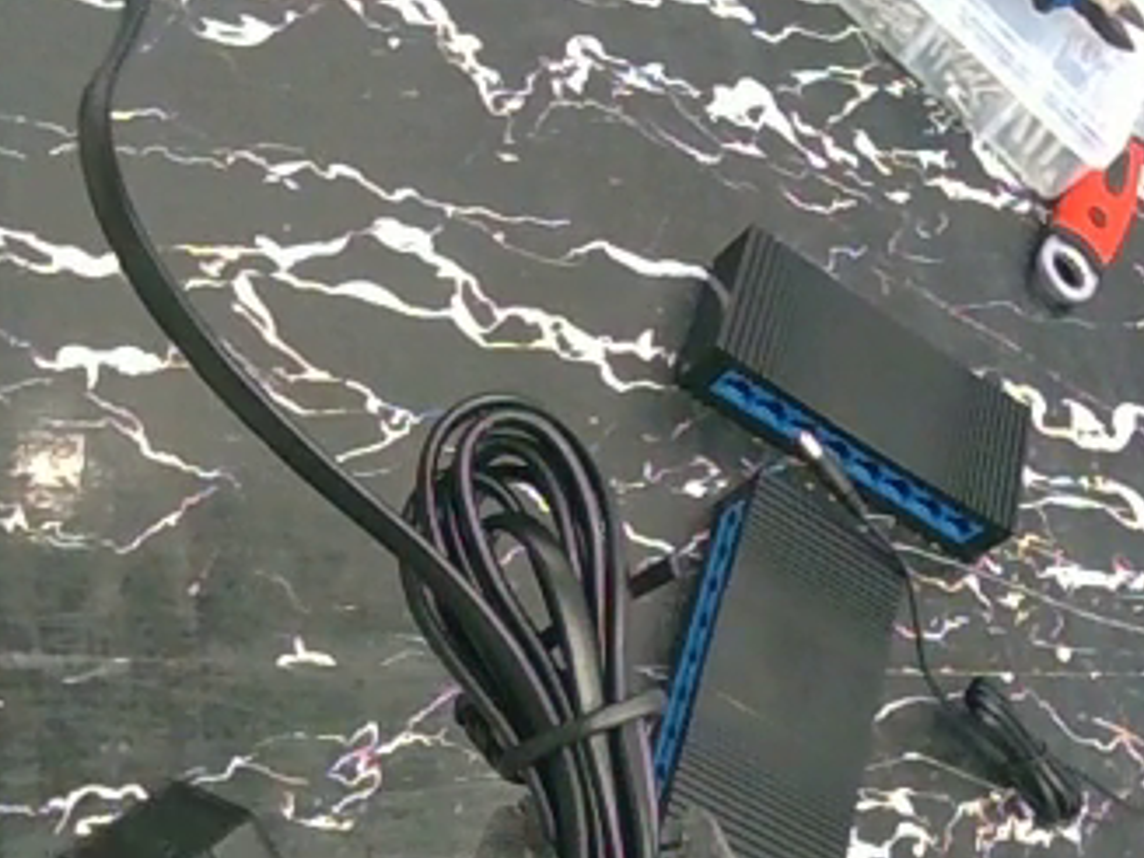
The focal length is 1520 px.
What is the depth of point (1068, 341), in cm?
68.4
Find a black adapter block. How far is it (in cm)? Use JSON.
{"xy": [802, 362], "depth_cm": 55.2}
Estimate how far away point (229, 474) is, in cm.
44.6
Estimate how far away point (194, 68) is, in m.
0.49
